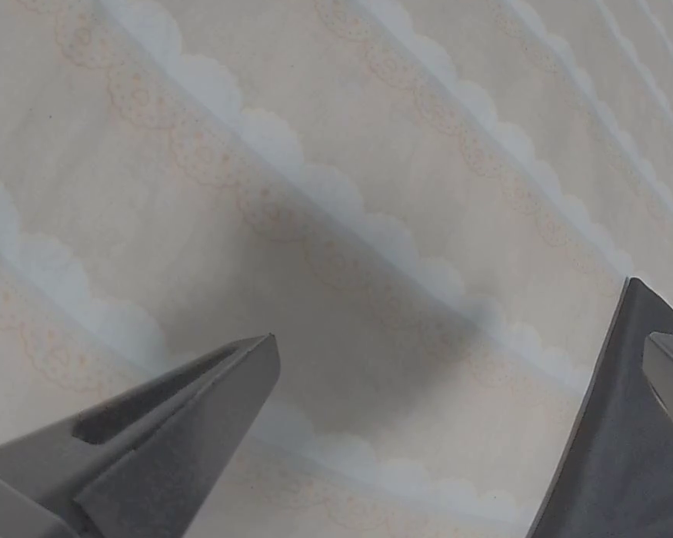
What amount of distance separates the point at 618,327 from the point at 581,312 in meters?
0.028

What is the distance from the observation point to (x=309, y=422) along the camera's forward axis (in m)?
0.148

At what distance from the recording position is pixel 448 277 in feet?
0.538

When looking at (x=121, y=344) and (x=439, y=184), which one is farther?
(x=439, y=184)

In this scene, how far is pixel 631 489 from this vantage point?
188mm

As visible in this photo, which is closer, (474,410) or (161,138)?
(161,138)

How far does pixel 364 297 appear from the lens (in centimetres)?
15.3

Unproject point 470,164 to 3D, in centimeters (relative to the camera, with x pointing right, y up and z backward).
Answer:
(5.8, 4.5, -16.6)

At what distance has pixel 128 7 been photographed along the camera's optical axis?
117 millimetres

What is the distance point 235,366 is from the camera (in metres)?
0.089

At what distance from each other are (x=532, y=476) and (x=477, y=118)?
0.599 ft

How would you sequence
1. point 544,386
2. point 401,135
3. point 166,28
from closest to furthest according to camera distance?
point 166,28, point 401,135, point 544,386

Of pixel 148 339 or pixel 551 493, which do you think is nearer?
pixel 148 339

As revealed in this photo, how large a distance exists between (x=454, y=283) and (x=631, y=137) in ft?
0.575

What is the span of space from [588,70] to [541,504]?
25.7cm

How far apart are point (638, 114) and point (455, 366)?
21.9 cm

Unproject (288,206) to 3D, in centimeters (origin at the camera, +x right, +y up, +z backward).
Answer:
(-1.7, 2.1, -14.2)

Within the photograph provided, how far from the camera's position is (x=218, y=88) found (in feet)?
0.428

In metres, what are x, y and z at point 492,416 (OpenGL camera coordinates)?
(0.066, -0.070, -0.176)

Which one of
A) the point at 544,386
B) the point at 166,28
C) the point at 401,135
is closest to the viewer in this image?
the point at 166,28

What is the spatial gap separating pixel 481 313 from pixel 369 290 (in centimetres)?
5.5

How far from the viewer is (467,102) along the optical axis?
0.163 metres

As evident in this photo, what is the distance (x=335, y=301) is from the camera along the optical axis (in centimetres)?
14.9
